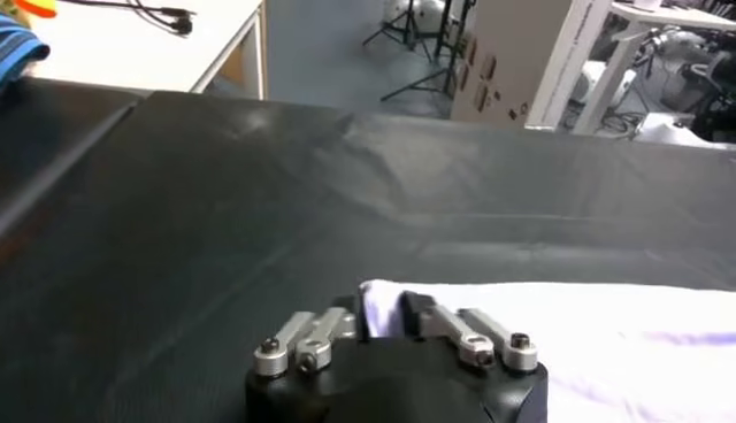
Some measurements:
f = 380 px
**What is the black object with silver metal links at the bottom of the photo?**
It is a robot gripper.

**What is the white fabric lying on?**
The white fabric is lying on a surface with a black covering.

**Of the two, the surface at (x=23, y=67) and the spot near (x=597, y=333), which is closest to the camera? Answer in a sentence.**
The nearer one is the spot near (x=597, y=333).

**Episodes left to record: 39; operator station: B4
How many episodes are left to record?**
39 episodes

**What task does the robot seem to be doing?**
Handling a piece of cloth

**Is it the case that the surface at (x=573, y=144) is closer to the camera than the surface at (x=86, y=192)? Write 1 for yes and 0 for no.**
0

